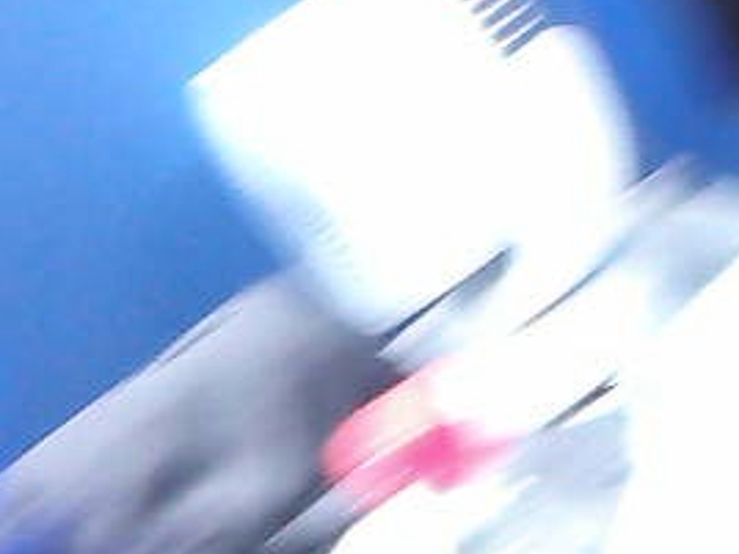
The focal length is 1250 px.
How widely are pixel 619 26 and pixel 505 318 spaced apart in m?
0.254

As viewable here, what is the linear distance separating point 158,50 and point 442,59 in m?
0.235

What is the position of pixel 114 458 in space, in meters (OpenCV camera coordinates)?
(-0.122, 0.088, 0.656)

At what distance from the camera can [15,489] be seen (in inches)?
25.63

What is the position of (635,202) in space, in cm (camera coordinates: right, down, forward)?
(20.9, -5.8, 97.8)

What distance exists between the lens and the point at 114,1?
2.759 ft

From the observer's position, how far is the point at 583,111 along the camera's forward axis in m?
0.727

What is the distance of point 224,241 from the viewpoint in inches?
34.83

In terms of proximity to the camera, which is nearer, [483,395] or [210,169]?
[483,395]

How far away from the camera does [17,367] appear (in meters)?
0.825

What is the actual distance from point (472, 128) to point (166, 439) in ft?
0.759

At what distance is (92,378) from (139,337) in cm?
3.8

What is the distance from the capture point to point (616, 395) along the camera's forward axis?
2.178ft

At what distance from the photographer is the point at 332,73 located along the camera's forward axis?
70.0cm

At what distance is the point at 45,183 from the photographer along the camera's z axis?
2.717 ft

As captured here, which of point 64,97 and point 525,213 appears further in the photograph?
point 64,97

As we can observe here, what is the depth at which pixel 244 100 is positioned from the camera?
0.768 m

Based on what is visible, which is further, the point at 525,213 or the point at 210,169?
the point at 210,169

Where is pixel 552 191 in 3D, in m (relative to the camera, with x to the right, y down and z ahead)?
(0.107, -0.050, 0.733)

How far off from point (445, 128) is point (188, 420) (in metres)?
0.205

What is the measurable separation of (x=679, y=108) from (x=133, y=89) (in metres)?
0.384
